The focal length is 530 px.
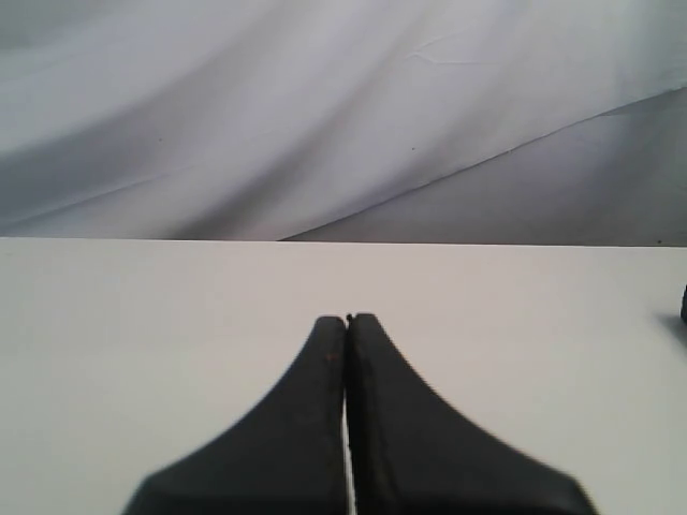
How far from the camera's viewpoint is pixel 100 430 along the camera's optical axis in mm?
400

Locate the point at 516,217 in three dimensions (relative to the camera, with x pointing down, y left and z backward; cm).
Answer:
(-3.2, -33.5, -101.4)

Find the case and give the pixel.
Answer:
(686, 304)

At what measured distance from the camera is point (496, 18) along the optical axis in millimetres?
867

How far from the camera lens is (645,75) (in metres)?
0.917

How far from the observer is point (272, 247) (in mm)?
711

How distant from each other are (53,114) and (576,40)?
86.9 centimetres

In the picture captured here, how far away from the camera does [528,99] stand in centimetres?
92.4

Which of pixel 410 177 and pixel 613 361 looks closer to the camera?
pixel 613 361

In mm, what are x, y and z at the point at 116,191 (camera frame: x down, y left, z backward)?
(-73, 388, -917)

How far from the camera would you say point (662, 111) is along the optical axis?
0.946 meters

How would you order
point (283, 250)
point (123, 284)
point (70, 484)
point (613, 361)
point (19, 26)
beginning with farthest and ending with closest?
point (19, 26)
point (283, 250)
point (123, 284)
point (613, 361)
point (70, 484)

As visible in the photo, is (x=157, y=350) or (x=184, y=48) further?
(x=184, y=48)

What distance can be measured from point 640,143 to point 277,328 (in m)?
0.795

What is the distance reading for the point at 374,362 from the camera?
0.304 ft

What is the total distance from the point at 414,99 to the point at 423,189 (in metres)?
0.164

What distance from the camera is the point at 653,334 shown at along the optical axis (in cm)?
53.3

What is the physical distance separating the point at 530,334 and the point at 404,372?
48.3 cm
